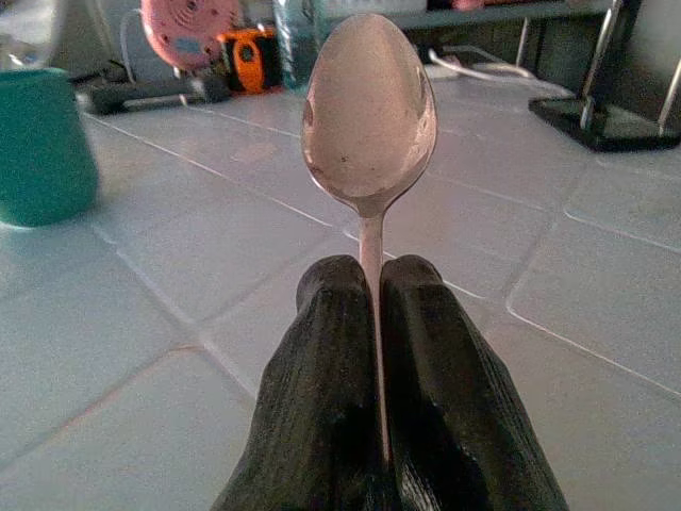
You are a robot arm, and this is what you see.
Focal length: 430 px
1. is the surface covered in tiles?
yes, it's tiled
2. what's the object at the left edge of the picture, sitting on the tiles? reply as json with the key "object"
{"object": "green cup"}
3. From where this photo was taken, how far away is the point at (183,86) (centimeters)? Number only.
57.3
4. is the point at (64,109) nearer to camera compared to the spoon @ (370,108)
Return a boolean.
false
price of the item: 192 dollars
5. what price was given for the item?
the item's price is 192 dollars.
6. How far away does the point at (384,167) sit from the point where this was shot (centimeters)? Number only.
12.5
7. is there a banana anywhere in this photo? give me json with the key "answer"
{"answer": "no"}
